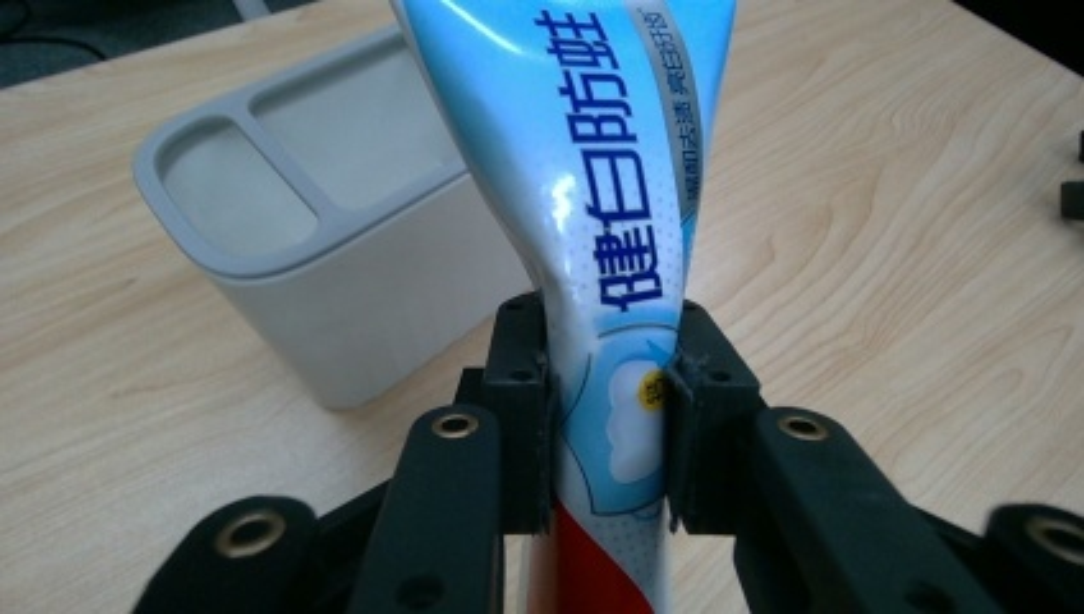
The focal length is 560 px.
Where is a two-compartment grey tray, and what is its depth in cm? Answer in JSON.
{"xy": [305, 185], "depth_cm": 16.5}
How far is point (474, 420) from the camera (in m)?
0.073
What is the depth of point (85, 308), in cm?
26.2
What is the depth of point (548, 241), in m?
0.082
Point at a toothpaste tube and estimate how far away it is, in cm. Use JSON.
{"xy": [573, 83], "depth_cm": 8.1}
